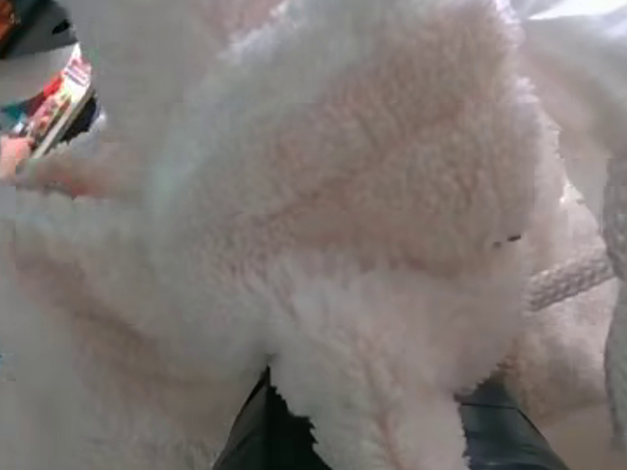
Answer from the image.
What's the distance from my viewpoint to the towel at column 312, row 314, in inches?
2.3in.

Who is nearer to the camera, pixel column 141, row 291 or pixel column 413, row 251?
Pixel column 413, row 251.

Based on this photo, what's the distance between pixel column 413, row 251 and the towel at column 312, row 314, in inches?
0.5in.

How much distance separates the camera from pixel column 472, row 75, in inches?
2.4in.

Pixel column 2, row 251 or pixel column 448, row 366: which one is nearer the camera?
Pixel column 448, row 366.

